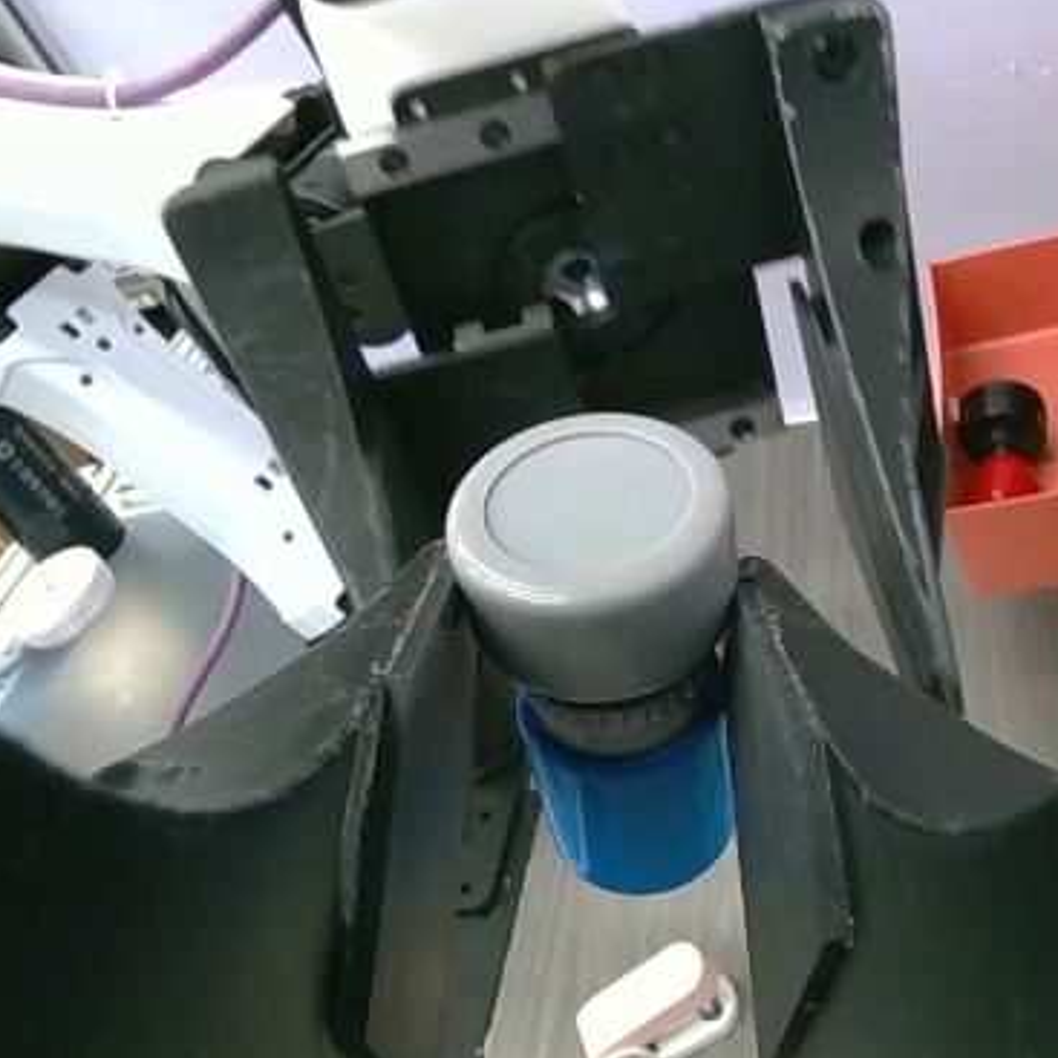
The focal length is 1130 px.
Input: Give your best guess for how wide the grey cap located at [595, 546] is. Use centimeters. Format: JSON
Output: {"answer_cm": 3.0}
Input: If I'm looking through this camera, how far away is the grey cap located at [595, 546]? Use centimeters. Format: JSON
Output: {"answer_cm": 12.1}
